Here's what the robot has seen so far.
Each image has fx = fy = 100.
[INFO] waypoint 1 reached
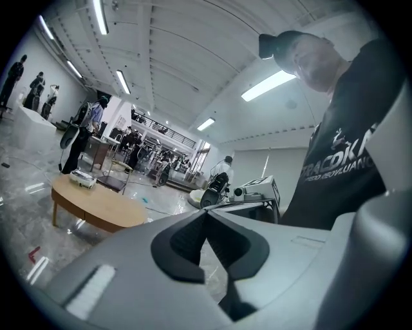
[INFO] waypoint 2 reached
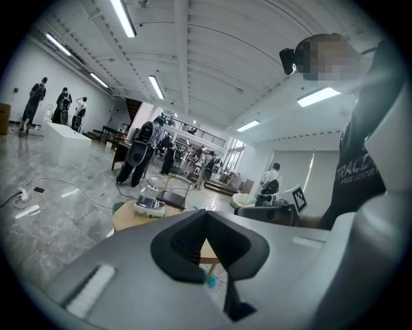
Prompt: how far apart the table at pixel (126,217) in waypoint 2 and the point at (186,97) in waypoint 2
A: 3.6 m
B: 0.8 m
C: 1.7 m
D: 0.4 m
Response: A

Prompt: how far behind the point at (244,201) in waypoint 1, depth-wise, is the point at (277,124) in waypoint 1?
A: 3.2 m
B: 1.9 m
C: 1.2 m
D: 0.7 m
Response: B

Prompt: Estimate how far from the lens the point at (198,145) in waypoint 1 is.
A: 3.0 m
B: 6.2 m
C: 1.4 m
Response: B

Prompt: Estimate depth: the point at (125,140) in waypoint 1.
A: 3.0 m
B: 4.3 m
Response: B

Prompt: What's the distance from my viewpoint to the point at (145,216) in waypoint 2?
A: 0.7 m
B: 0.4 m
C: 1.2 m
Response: A

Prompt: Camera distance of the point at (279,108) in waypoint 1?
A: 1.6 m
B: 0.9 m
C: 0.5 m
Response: A

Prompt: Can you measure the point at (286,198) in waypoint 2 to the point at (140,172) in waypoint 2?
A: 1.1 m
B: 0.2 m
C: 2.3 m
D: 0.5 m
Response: C

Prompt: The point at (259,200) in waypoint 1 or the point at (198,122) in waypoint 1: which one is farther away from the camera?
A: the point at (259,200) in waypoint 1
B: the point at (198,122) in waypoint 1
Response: B

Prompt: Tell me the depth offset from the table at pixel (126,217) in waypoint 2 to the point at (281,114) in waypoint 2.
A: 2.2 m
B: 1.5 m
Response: B

